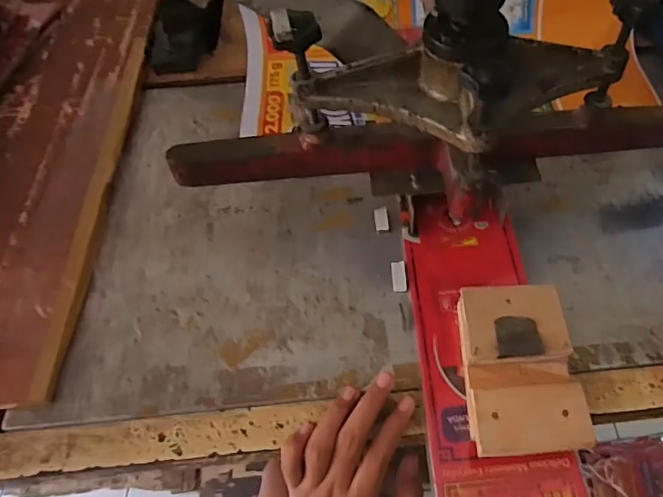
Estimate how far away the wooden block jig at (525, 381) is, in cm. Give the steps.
Edges: (525, 285), (525, 455)
Actual size ≈ 12.9 cm
Size in the image = 455 − 285 = 170 px
Focal length ≈ 500 px
Depth = focal length × actual size / size in the image = 500 × 12.9 / 170 = 37.9 cm
